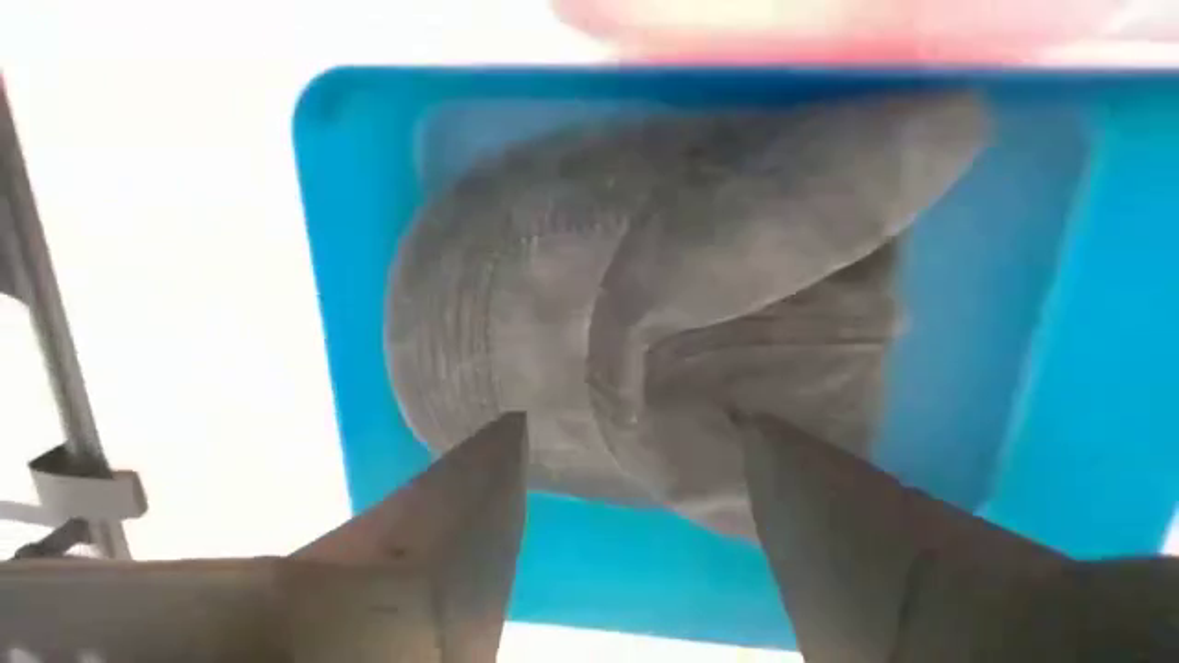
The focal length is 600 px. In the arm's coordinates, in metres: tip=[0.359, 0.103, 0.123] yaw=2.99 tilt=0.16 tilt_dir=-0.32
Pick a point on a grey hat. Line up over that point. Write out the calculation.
Grey hat: at (645, 332)
Spot straight below the gripper: (659, 309)
Offset right in the picture: about -0.005 m
Offset up in the picture: about -0.009 m
Picture right, in the arm's axes = (cos(yaw), sin(yaw)) = (cos(2.99), sin(2.99)) = (-0.989, 0.151)
Picture up, in the arm's axes = (-sin(yaw), cos(yaw)) = (-0.151, -0.989)
Move = offset right * picture right + offset up * picture up = -0.005 * (-0.989, 0.151) + (-0.009) * (-0.151, -0.989) = (0.006, 0.008) m
Goal = tip + move = (0.359, 0.103) + (0.006, 0.008) = (0.365, 0.111) m
Distance to move = sqrt(0.006^2 + 0.008^2) = 0.010 m
Lined up already (within 0.02 m)? 0.010 < 0.02, so yes
